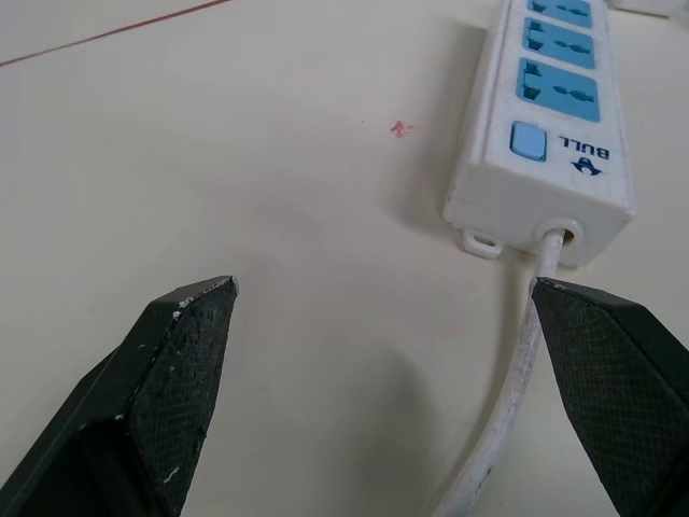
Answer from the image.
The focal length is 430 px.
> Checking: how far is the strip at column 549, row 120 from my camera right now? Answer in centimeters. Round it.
Maybe 15 cm.
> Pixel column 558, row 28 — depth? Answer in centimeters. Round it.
Depth: 19 cm.
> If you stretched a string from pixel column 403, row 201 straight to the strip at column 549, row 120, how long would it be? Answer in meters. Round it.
Roughly 0.06 m in a straight line.
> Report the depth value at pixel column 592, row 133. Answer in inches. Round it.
The camera is 6 in from pixel column 592, row 133.
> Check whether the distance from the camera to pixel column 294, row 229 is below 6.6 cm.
nope
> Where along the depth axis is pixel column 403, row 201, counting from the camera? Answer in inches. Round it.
About 6 in.
